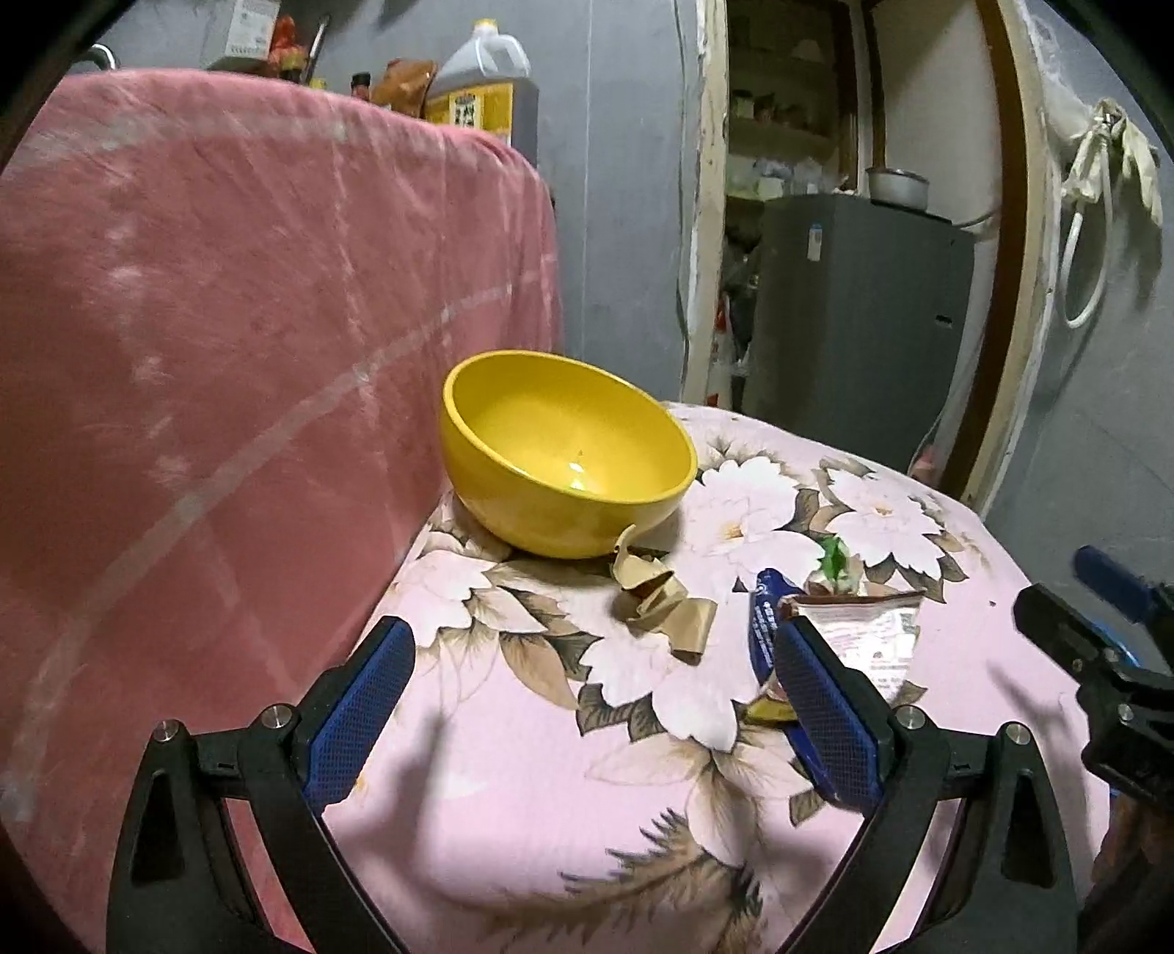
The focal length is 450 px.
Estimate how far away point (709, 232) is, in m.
0.56
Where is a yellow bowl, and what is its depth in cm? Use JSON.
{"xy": [566, 456], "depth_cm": 29.5}
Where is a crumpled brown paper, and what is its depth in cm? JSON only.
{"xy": [665, 602], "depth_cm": 19.3}
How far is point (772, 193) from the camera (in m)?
1.48
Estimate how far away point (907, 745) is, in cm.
5.4
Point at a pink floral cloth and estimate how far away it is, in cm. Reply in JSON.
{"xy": [514, 808], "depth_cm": 12.2}
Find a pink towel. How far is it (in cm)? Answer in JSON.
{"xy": [221, 331], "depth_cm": 9.0}
